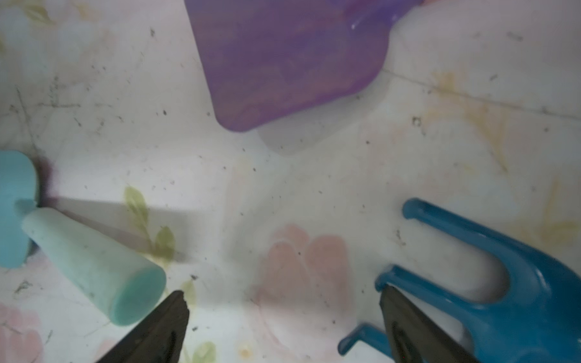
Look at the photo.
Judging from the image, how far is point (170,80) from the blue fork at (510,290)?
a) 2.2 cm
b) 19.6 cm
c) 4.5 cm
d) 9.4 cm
b
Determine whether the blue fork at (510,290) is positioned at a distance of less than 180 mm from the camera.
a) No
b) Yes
b
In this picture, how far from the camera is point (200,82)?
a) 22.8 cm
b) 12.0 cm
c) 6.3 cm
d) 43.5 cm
b
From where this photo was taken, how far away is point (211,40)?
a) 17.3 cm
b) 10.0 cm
b
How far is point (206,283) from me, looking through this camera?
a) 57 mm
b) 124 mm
b
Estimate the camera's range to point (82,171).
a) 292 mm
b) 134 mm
b
